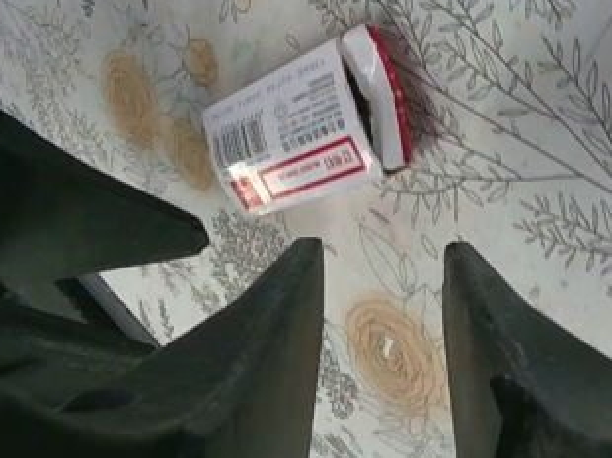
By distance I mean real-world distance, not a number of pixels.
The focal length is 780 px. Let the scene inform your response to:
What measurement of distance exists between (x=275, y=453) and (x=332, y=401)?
19.5 cm

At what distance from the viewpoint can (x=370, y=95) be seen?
0.639ft

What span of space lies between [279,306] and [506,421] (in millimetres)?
44

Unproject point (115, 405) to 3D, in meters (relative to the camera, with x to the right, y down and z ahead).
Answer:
(-0.017, 0.016, 0.073)

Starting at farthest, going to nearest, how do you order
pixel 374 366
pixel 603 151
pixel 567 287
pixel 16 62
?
1. pixel 16 62
2. pixel 374 366
3. pixel 567 287
4. pixel 603 151

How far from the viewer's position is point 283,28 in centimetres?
22.6

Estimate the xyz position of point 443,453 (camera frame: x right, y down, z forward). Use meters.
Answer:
(0.043, 0.070, 0.245)

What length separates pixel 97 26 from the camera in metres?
0.31

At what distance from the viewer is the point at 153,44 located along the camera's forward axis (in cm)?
28.2

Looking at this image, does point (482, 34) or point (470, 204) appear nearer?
point (482, 34)

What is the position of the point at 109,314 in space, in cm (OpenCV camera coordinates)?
(-9.8, 4.2, 40.6)

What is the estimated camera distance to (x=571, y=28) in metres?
0.16

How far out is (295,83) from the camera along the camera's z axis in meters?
0.21

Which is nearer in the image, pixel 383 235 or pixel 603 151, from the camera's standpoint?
pixel 603 151

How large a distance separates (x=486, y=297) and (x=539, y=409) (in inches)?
1.59

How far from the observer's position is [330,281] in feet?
0.83

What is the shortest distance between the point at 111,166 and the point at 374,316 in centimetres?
15.2

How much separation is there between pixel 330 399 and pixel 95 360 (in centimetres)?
9.8

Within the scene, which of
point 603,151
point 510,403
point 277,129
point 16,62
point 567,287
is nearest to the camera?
point 510,403

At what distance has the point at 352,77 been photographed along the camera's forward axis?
19.5cm

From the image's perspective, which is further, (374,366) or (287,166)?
(374,366)

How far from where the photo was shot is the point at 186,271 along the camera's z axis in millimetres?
325

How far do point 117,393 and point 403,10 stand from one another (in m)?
0.14
